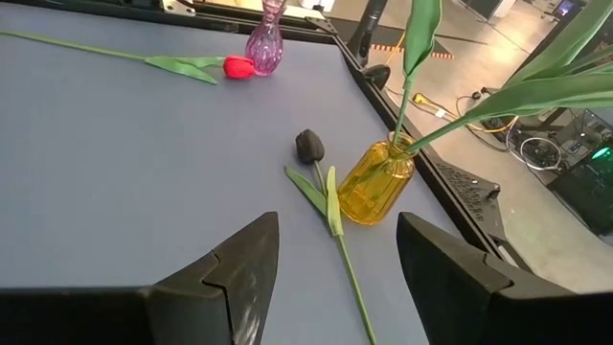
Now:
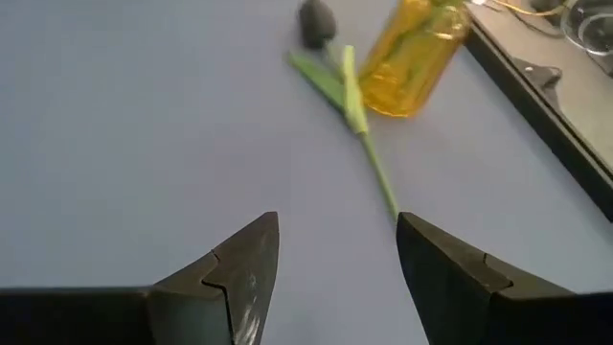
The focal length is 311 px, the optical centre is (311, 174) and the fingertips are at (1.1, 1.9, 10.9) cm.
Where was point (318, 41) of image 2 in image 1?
[309, 161]
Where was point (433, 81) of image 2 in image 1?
[391, 202]
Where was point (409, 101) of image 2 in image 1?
[373, 214]
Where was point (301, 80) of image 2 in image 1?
[294, 188]
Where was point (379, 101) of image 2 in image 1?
[352, 211]
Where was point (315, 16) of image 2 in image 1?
[310, 144]
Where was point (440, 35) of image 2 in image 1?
[394, 175]
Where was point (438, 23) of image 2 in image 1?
[393, 167]
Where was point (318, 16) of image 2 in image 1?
[312, 144]
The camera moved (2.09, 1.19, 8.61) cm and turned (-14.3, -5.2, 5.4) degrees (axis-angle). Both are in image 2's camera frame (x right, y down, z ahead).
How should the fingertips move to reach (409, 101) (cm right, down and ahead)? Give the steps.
In image 1: (373, 214)
Lens distortion: small
Corrected for the turn = (373, 214) rotated by (14.3, 5.2, -5.4) degrees = (403, 129)
Parallax in y = 129 - 101 = 28 px
Pixels from centre = 129 - 174 = -45 px
Depth = (focal length × move down - pixels from centre × move ahead) / parallax = (311 × 1.19 - (-45) × 8.61) / 28 = (370.09 - (-387.45)) / 28 = 757.54 / 28 = 27.1 cm
Right of the camera = (x - centre x) × depth / focal length = (409 - 311) × 27.1 / 311 = 8.5 cm
Down from the camera = (y - centre y) × depth / focal length = (101 - 174) × 27.1 / 311 = -6.4 cm
Offset = (right, down, depth) - fingertips = (8.5, -6.4, 27.1) - (1.1, 1.9, 10.9) = (7.4, -8.3, 16.2) cm
Is that point where the fingertips would close? no
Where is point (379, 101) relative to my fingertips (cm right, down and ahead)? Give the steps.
In image 1: (352, 211)
Lens distortion: small
Corrected for the turn = (352, 211) rotated by (14.3, 5.2, -5.4) degrees = (381, 128)
Parallax in y = 128 - 101 = 27 px
Pixels from centre = 128 - 174 = -46 px
Depth = (focal length × move down - pixels from centre × move ahead) / parallax = (311 × 1.19 - (-46) × 8.61) / 27 = (370.09 - (-396.06)) / 27 = 766.15 / 27 = 28.4 cm
Right of the camera = (x - centre x) × depth / focal length = (379 - 311) × 28.4 / 311 = 6.2 cm
Down from the camera = (y - centre y) × depth / focal length = (101 - 174) × 28.4 / 311 = -6.7 cm
Offset = (right, down, depth) - fingertips = (6.2, -6.7, 28.4) - (1.1, 1.9, 10.9) = (5.1, -8.6, 17.5) cm
Is that point where the fingertips would close? no
